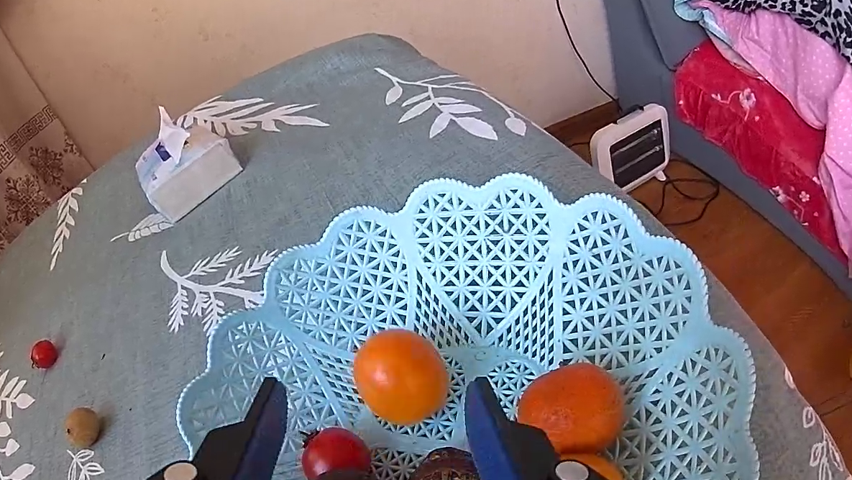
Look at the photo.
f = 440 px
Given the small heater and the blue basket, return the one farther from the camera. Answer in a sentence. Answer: The more distant is the small heater.
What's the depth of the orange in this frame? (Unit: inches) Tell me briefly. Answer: 6.4 in.
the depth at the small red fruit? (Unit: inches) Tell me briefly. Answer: About 6.6 in.
